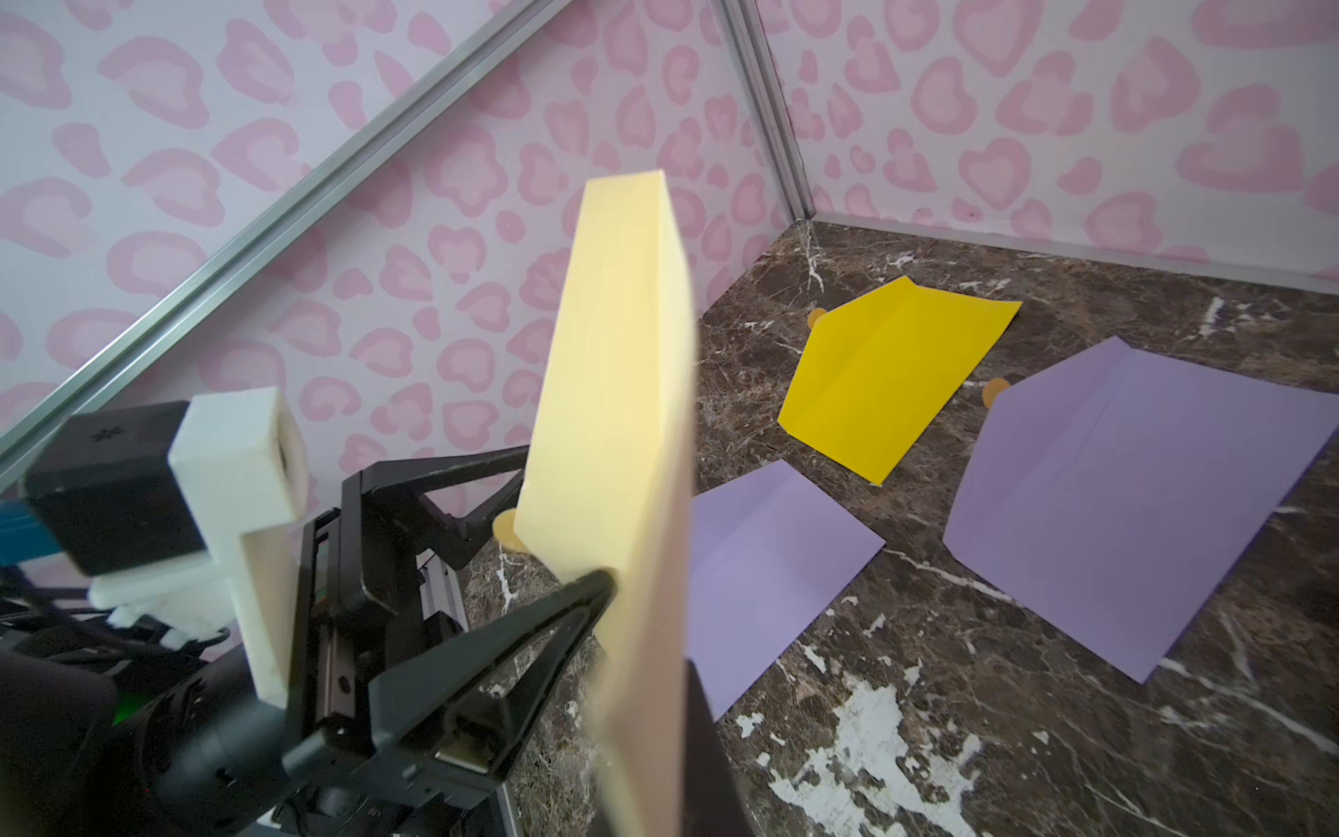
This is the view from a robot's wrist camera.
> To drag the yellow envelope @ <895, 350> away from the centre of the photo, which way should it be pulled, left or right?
right
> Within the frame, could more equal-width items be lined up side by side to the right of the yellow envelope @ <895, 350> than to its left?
no
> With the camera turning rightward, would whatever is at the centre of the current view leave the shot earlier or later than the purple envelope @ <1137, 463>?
earlier
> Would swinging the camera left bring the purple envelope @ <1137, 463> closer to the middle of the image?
no
